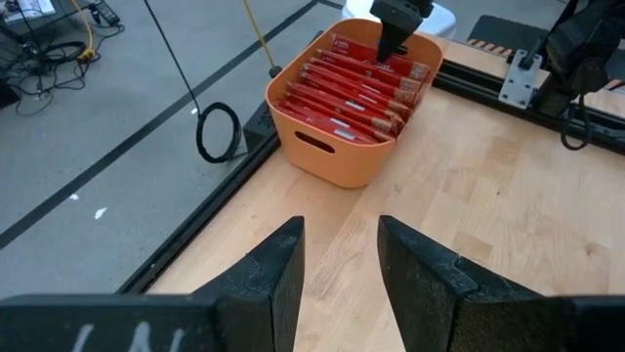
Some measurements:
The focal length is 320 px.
Distance between end-effector fingertips and the orange basket at [337, 161]?
a: 12.1 inches
b: 19.6 inches
Answer: a
